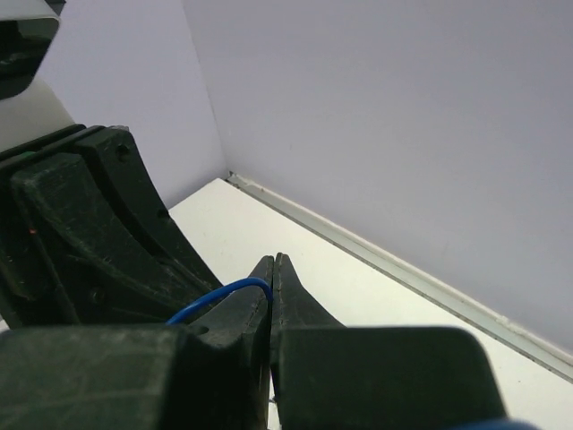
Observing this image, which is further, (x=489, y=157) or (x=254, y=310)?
(x=489, y=157)

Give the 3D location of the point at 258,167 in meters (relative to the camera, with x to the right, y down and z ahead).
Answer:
(-0.063, -0.103, 0.741)

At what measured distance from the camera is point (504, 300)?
48.3cm

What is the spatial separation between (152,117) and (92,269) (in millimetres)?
564

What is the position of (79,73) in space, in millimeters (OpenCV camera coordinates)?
(-315, -218, 527)

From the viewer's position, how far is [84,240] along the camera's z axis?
0.126 metres

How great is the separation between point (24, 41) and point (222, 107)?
61.5cm

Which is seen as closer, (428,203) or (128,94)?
(428,203)

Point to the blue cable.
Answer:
[224,294]

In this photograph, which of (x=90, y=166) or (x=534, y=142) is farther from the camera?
(x=534, y=142)

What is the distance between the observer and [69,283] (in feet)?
0.442

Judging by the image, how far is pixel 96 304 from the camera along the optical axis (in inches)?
5.63

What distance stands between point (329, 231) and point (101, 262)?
1.782ft

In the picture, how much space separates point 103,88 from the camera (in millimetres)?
561

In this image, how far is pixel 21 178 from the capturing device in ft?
0.377

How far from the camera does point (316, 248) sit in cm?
62.1

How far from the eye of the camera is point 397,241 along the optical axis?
1.877 feet

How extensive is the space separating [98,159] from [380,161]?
1.373 ft
